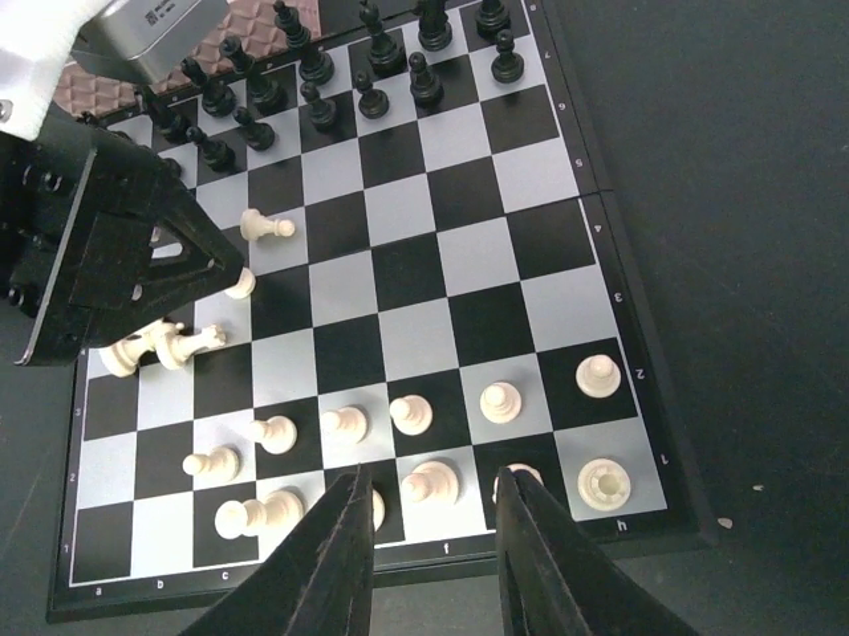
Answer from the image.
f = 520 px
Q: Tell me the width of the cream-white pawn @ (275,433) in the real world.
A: I'd put it at 1.5 cm.
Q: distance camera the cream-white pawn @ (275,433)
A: Somewhere near 21.7 cm.
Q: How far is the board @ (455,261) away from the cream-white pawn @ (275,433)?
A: My estimate is 10.6 cm.
